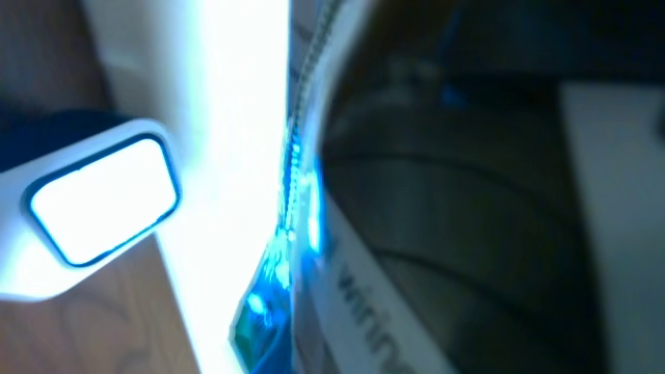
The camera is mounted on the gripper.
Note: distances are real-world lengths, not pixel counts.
The straight-line distance between the spot at pixel x=150, y=267 and the spot at pixel x=35, y=295 is 0.190 m.
The depth of the spot at pixel x=124, y=98 is 0.287 m.
The camera sees the spot at pixel x=104, y=268 at a depth of 0.318 m.
